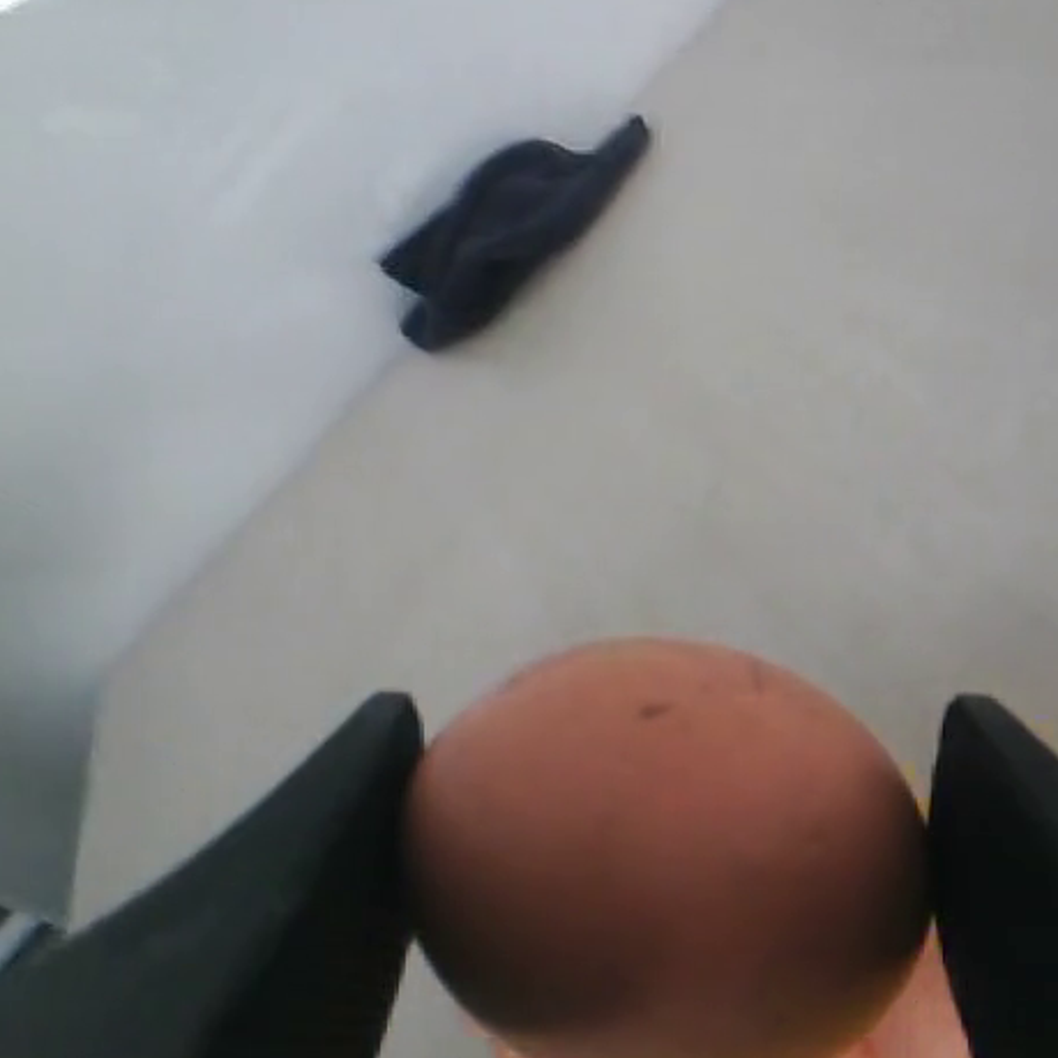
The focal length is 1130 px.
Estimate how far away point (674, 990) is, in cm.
9.2
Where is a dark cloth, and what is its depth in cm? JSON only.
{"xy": [526, 203], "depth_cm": 72.5}
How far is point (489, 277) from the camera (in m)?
0.723
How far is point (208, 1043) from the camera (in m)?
0.068
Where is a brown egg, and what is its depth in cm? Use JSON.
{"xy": [664, 844], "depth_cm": 9.3}
